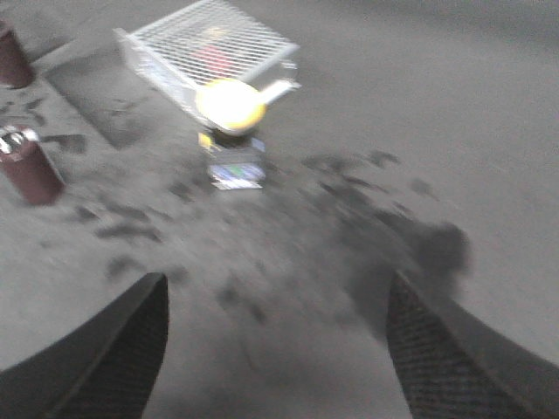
**Give the depth of point (412, 359) relative to the camera. (in centimeters) No need to be exact. Number only.**
10

**what is distance of point (312, 78) to the camera
(in centimeters) No need to be exact. Number only.**
41

**Depth-wise, point (180, 393) or point (471, 40): which comes first?**
point (180, 393)

**How far into the scene is point (219, 111), counting from the camera in centimeters? No need to be exact. Number only.**
27

**When you look at this picture and think about how far things are from the camera, which would you say is nearer, point (510, 39) or point (199, 152)?**
point (199, 152)

